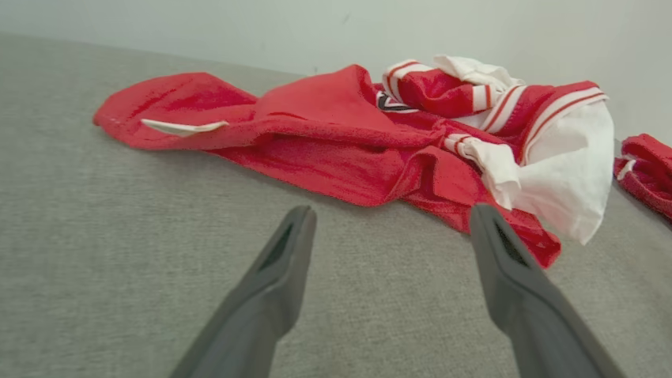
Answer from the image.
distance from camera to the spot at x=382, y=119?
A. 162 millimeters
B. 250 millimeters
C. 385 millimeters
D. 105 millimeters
B

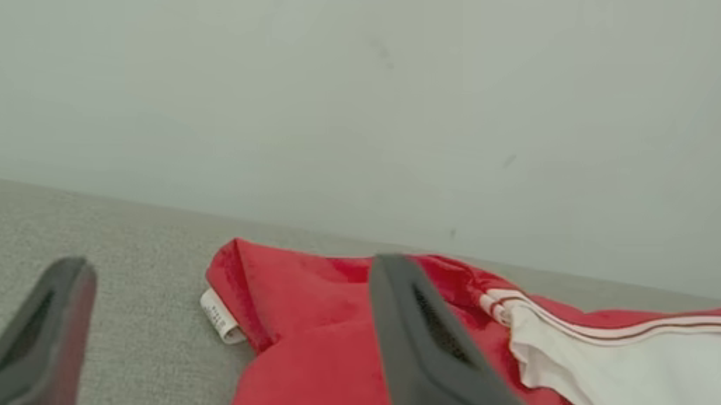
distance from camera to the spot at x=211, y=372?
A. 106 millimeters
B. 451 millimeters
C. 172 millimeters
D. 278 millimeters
D

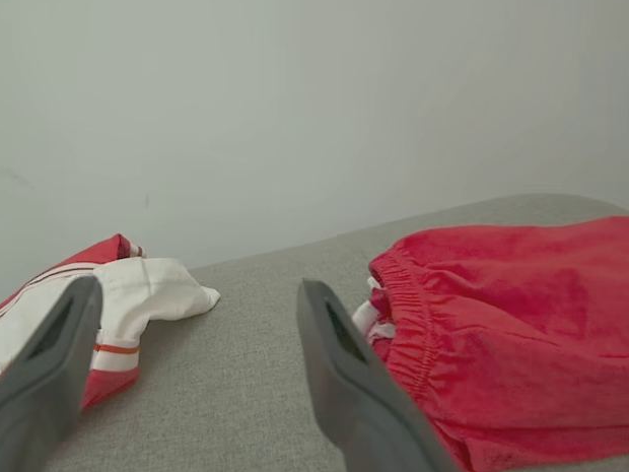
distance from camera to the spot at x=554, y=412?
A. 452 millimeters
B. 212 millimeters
B

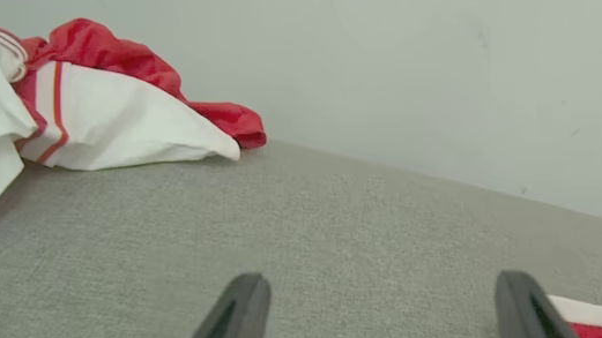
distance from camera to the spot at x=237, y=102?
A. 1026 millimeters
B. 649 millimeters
B

